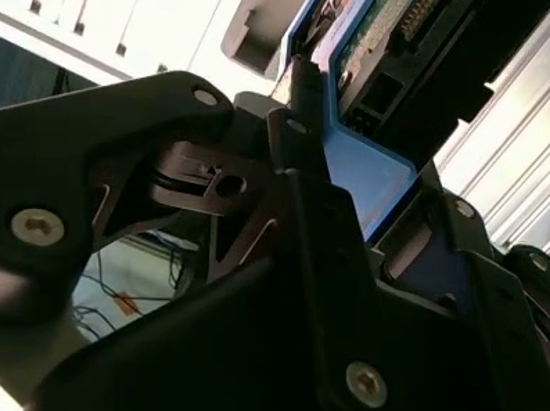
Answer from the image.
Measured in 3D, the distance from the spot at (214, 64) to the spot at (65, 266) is 0.444 m.
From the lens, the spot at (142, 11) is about 0.470 m away.
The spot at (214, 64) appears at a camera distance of 0.492 m.
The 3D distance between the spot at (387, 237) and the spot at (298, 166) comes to 0.043 m.
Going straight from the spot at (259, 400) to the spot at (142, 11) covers 0.460 m.
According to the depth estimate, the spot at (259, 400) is 0.067 m from the camera.
